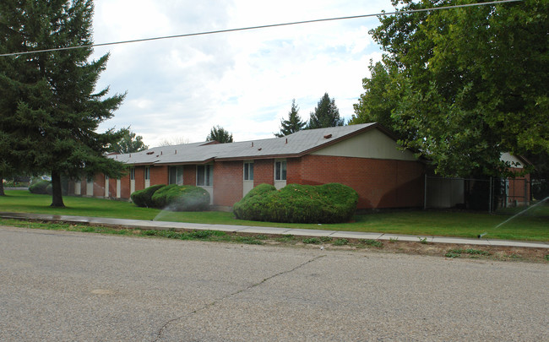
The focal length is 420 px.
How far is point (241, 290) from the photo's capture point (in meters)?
6.07

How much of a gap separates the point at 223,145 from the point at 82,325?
88.9ft

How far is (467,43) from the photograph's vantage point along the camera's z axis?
16641 millimetres

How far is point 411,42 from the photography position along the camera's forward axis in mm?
22828

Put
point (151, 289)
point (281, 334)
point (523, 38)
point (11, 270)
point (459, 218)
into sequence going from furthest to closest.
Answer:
point (459, 218), point (523, 38), point (11, 270), point (151, 289), point (281, 334)

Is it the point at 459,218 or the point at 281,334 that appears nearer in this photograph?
the point at 281,334

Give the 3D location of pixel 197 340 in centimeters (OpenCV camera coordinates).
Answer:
(-76, 167, 410)

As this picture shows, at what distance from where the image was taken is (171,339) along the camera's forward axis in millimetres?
4148

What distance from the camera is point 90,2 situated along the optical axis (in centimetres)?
2539

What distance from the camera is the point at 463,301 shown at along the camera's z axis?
18.6ft

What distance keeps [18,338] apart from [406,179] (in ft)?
76.5

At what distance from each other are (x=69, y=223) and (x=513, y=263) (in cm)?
1475

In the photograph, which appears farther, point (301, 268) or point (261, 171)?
point (261, 171)

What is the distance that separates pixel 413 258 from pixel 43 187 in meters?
45.3

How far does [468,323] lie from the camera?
4730 mm

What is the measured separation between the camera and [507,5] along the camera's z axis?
53.4 feet

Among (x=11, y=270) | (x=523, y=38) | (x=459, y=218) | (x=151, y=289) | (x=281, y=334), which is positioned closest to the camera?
(x=281, y=334)

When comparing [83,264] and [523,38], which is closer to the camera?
[83,264]

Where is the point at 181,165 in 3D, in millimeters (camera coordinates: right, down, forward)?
(-6401, -405, 28672)

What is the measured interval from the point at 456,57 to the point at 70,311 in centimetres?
1794

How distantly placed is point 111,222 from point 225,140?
1879 inches

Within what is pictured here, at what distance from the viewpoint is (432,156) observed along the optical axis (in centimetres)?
1858

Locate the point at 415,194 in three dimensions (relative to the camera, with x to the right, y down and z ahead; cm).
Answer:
(864, 145, 2567)
